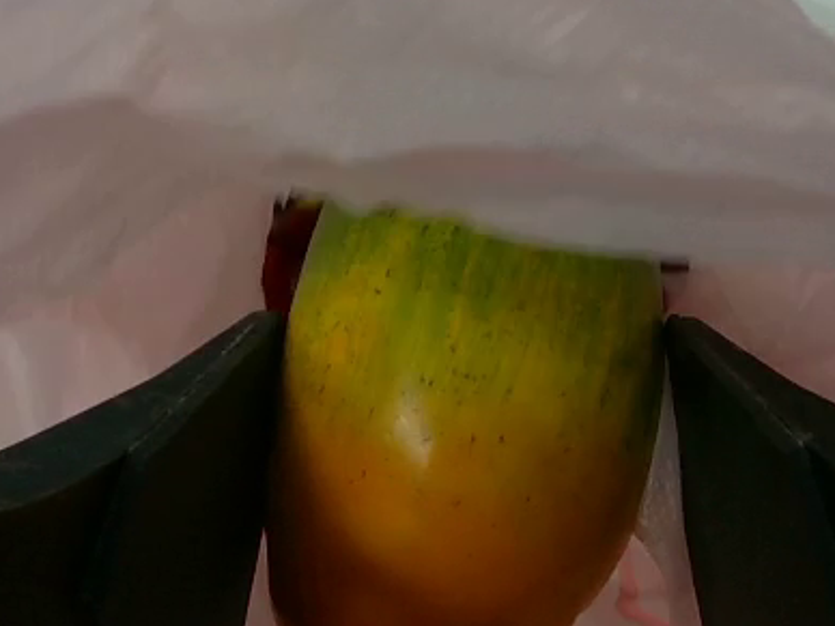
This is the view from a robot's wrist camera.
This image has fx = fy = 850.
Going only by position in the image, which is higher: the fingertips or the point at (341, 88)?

The point at (341, 88).

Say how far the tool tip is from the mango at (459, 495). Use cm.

4.6 centimeters.

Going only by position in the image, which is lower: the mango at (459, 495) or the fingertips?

The mango at (459, 495).

